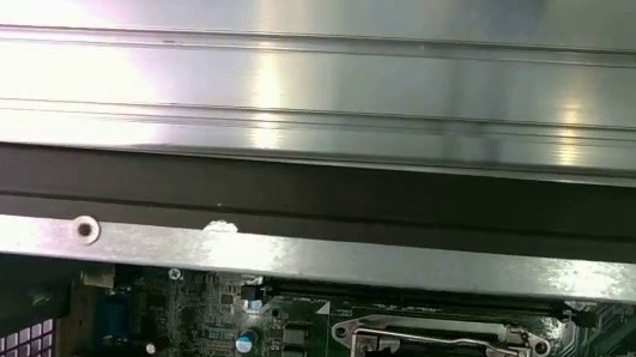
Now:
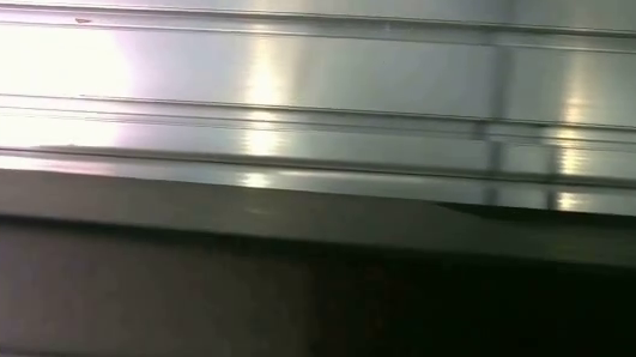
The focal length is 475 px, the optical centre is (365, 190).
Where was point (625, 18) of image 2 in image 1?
[617, 39]
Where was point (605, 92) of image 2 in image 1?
[601, 99]
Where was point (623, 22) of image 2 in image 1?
[615, 41]
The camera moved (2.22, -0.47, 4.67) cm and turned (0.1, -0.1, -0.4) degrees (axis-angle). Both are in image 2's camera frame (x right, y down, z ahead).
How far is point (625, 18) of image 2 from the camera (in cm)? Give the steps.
Same point in image 1: (617, 39)
Lens distortion: small
With the camera's turn undone = (617, 39) rotated by (-0.1, 0.1, 0.4) degrees = (619, 42)
Shift in y = 42 − 18 = 24 px
Pixels from centre = 42 − 190 = -148 px
Depth = (focal length × move down − pixels from centre × move ahead) / shift = (475 × (-0.47) − (-148) × 4.67) / 24 = (-223.25 − (-691.16)) / 24 = 467.91 / 24 = 19.5 cm
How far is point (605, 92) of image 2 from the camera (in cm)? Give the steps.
Same point in image 1: (601, 99)
Lens distortion: small
With the camera's turn undone = (601, 99) rotated by (-0.1, 0.1, 0.4) degrees = (603, 101)
Shift in y = 101 − 92 = 9 px, too small to triangulate
Depth by eye ≈ 20.4 cm
